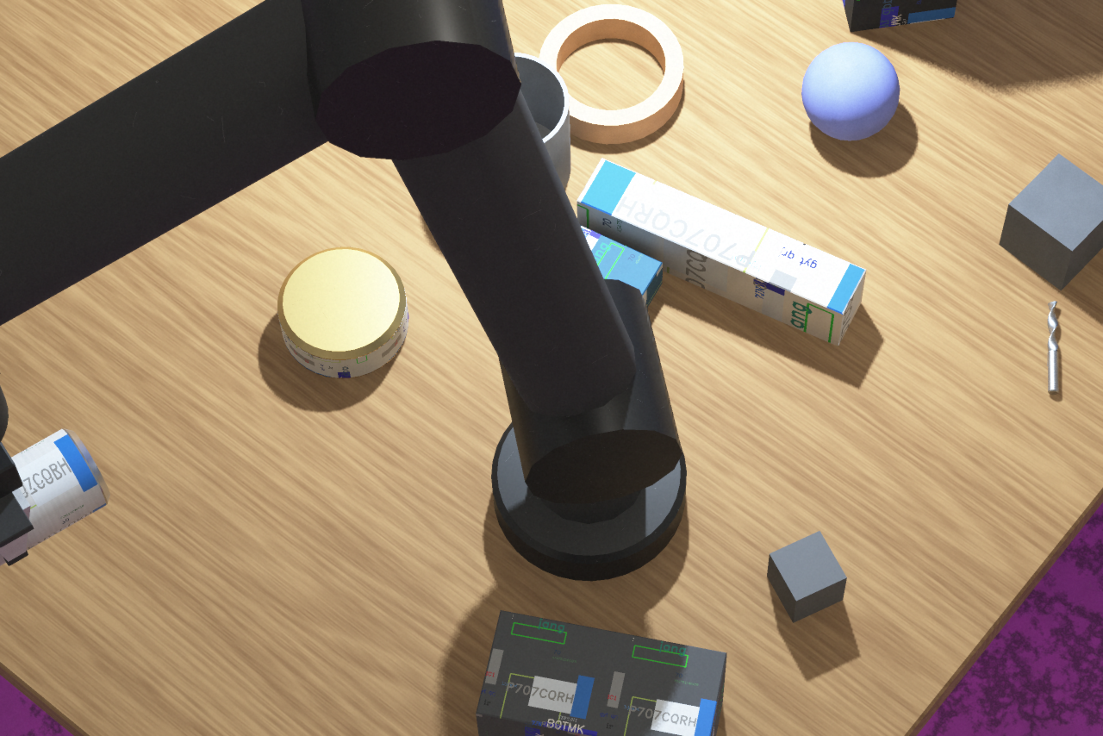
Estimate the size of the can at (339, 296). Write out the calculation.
Actual size: about 8.8 cm
Edge pixels: (332, 249), (353, 377)
Size in the image = sqrt((353 - 332)^2 + (377 - 249)^2) = 130 px
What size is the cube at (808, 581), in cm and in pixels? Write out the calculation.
Actual size: about 4.6 cm
Edge pixels: (791, 544), (821, 609)
Size in the image = sqrt((821 - 791)^2 + (609 - 544)^2) = 72 px
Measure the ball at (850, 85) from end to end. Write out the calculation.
Actual size: about 6.6 cm
Edge pixels: (850, 42), (850, 140)
Size in the image = 140 - 42 = 98 px
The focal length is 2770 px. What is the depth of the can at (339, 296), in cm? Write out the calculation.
Distance = focal length * actual size / size in the image = 2770 * 8.8 / 130 = 187.5 cm
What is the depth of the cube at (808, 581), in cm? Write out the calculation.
Distance = focal length * actual size / size in the image = 2770 * 4.6 / 72 = 177.0 cm
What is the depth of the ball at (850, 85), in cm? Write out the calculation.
Distance = focal length * actual size / size in the image = 2770 * 6.6 / 98 = 186.6 cm
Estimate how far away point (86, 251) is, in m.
1.343
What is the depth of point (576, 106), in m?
1.904
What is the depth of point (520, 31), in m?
1.962
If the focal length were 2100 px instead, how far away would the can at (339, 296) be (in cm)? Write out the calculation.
Distance = focal length * actual size / size in the image = 2100 * 8.8 / 130 = 142.2 cm
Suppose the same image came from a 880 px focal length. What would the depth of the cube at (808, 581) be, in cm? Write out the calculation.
Distance = focal length * actual size / size in the image = 880 * 4.6 / 72 = 56.2 cm
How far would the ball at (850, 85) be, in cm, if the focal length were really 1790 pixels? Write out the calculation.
Distance = focal length * actual size / size in the image = 1790 * 6.6 / 98 = 120.6 cm
